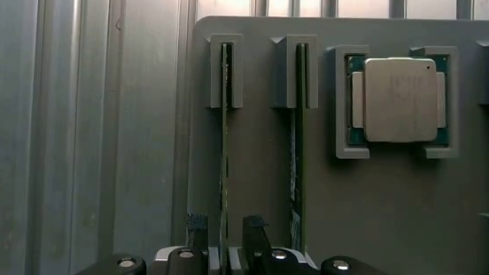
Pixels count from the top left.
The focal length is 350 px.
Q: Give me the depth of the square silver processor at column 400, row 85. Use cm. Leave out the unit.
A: 17.6
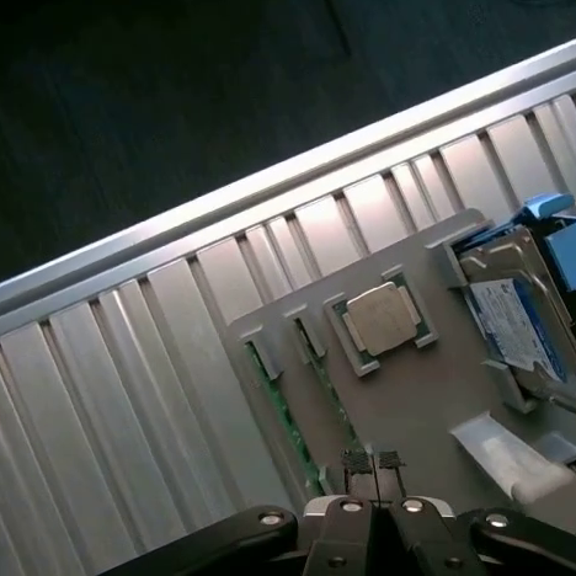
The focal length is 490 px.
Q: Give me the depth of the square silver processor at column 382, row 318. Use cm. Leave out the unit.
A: 34.2
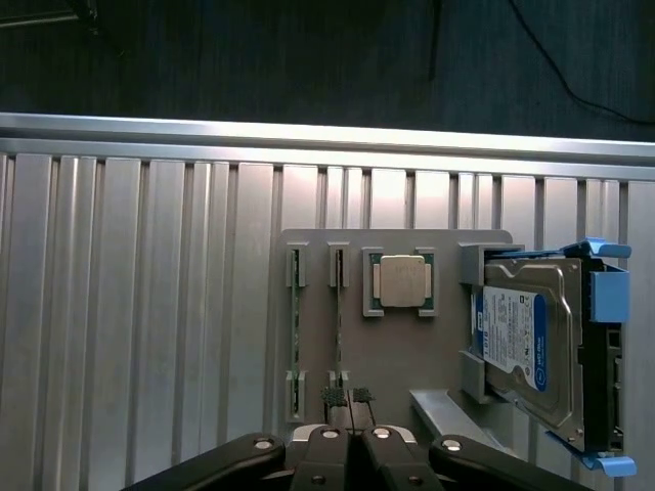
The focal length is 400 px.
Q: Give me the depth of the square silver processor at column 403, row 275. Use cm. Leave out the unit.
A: 34.0
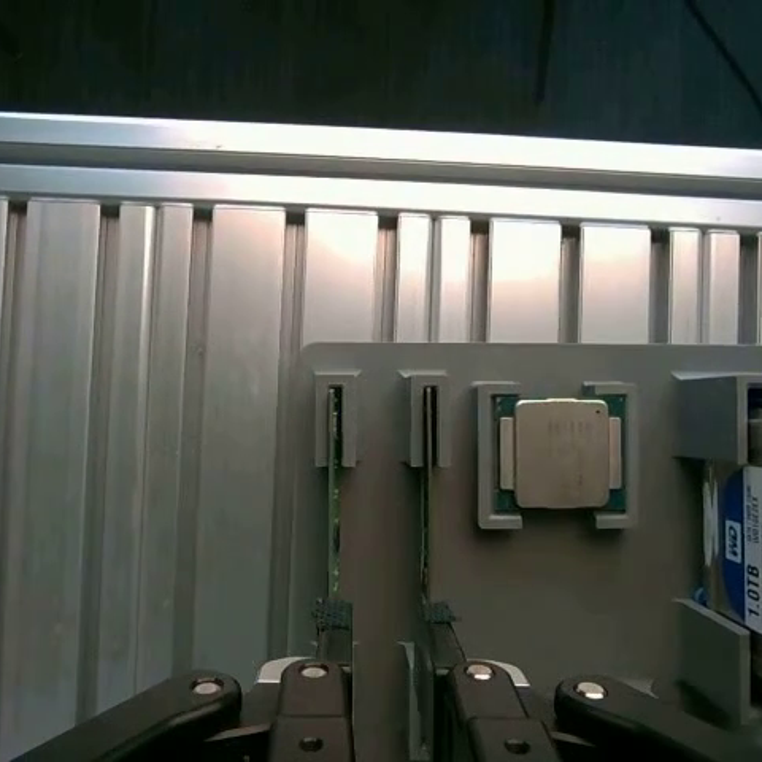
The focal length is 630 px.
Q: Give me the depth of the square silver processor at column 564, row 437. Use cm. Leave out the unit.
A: 24.6
